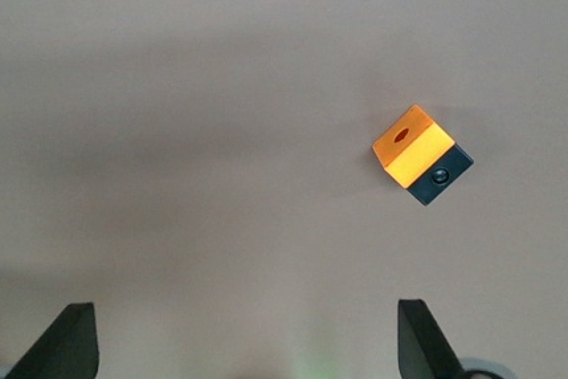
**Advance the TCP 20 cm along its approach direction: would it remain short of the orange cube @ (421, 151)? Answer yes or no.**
Yes.

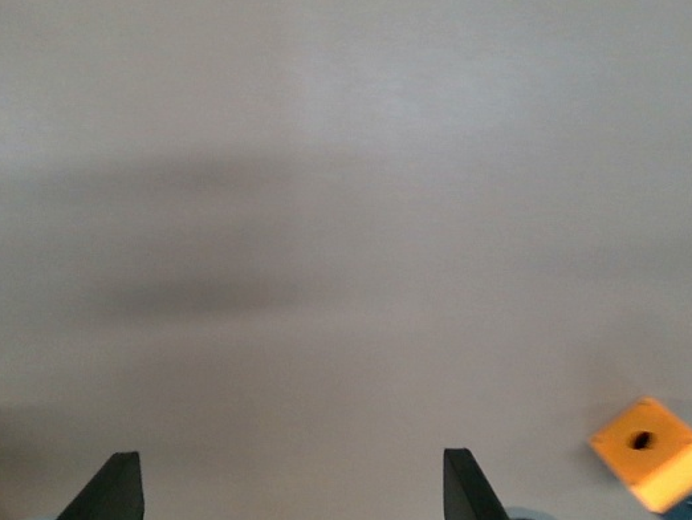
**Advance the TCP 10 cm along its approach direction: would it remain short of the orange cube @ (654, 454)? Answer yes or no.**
Yes.

